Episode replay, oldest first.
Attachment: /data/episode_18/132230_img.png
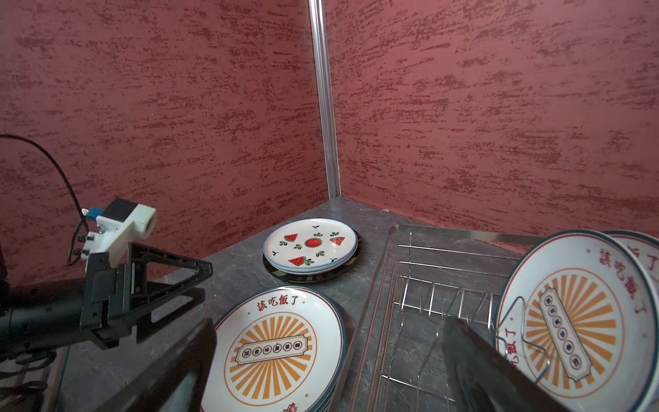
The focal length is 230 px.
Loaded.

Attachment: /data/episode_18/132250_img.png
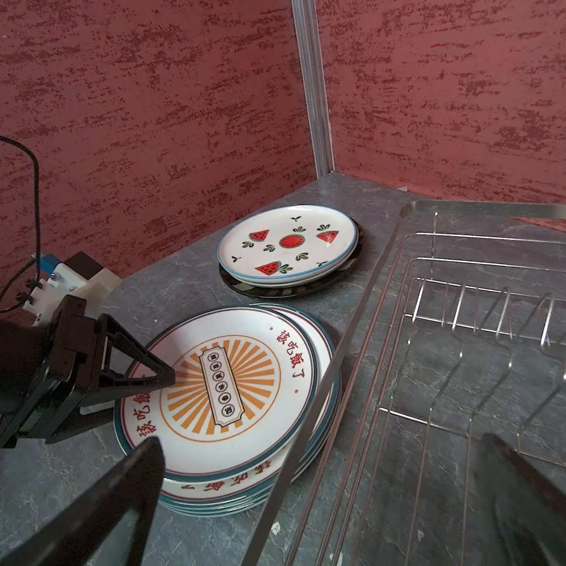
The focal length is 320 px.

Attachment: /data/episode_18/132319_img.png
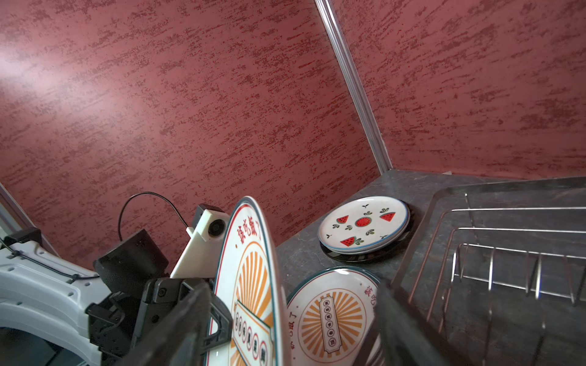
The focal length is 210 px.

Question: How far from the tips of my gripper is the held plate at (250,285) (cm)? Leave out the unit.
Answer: 6.3

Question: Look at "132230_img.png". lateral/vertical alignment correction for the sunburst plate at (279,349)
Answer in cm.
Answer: 6.3 left, then 23.2 down

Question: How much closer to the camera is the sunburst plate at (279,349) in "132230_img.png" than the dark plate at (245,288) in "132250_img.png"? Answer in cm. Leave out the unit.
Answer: 10.4

